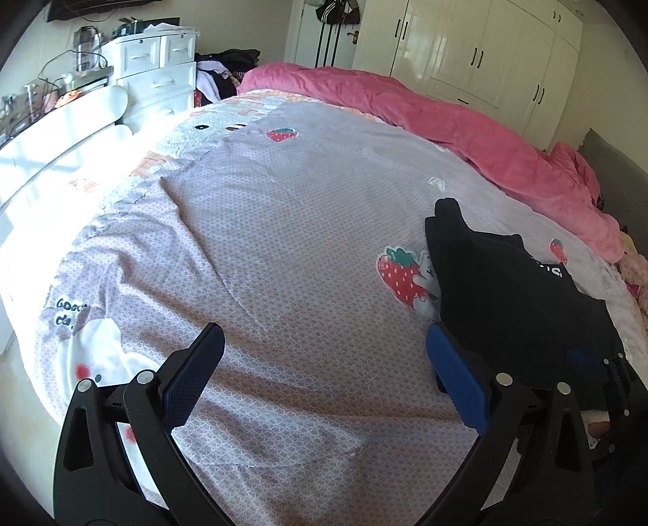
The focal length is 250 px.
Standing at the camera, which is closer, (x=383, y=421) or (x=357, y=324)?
(x=383, y=421)

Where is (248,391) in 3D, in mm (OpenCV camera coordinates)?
(-45, 79, 128)

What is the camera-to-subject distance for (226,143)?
0.333 meters

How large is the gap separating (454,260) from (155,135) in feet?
1.817

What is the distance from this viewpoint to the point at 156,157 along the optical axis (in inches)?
11.83

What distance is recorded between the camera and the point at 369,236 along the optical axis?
255mm

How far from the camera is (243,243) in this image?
21.7cm

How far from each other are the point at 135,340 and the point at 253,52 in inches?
93.22

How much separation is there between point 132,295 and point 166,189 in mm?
148

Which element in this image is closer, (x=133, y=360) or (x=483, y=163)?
(x=133, y=360)

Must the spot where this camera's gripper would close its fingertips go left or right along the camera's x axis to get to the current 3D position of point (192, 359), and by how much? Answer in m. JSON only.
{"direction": "left", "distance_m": 0.049}

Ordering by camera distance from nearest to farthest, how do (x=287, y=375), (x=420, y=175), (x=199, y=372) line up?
(x=199, y=372) → (x=287, y=375) → (x=420, y=175)

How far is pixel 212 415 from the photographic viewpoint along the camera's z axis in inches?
4.40

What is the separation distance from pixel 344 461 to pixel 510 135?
727 millimetres

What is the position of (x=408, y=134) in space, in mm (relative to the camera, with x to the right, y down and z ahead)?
(195, -286, 502)

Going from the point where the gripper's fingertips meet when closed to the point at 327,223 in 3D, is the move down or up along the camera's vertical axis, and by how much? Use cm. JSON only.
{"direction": "up", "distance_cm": 7.0}

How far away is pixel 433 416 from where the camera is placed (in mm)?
134

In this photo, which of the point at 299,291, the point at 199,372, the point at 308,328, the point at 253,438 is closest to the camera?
the point at 199,372

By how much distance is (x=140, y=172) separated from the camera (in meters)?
0.271

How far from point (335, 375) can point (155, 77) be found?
147.7cm

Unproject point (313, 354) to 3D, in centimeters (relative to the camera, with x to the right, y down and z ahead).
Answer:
(-0.7, 6.3, 15.5)

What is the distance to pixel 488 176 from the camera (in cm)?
46.7

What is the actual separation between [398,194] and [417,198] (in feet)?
0.098

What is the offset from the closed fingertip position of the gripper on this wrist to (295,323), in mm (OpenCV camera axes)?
(-19, 11, 39)

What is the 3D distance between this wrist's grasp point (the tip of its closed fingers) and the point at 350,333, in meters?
0.048

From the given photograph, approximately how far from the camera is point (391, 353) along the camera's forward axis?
0.165 meters

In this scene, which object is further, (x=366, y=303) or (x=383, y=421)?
(x=366, y=303)
